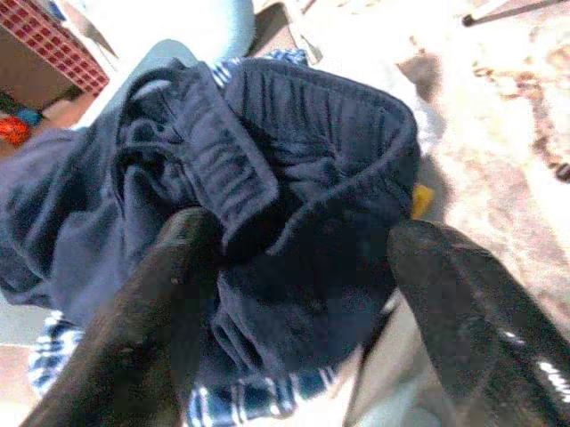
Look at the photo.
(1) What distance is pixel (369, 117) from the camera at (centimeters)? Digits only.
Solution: 14.6
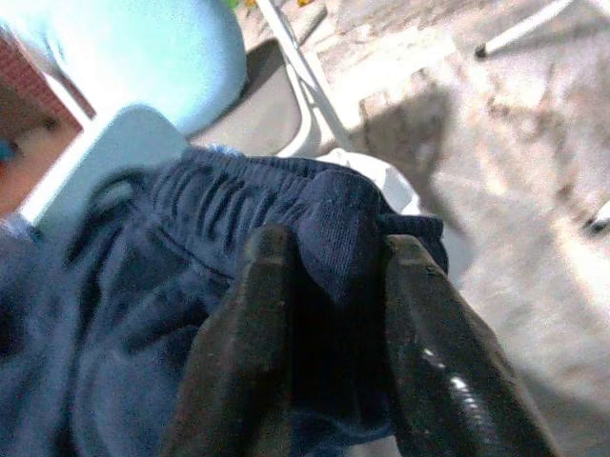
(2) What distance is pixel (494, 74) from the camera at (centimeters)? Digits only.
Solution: 94.7
